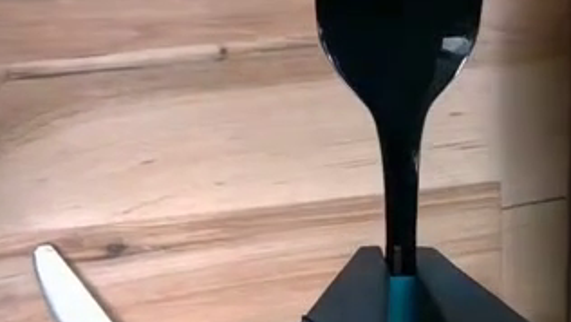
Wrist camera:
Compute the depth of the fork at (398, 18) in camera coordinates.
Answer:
~8.6 centimetres.
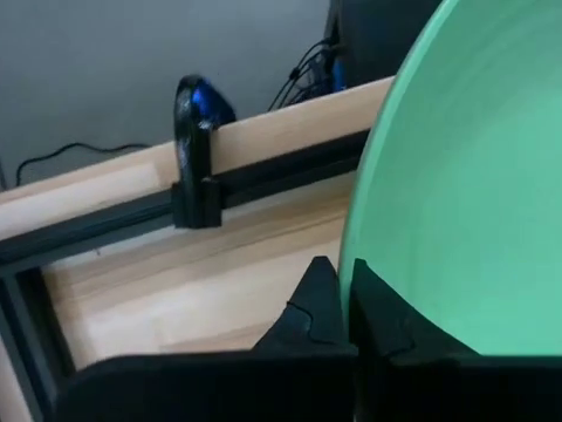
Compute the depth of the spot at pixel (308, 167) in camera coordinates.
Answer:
~21.8 centimetres.
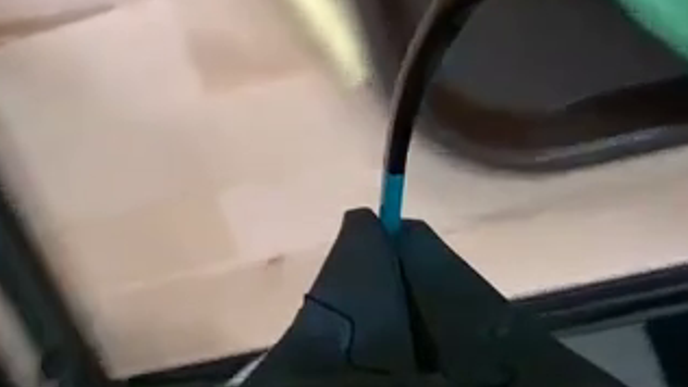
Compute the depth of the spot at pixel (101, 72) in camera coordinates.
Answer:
~29.2 centimetres.
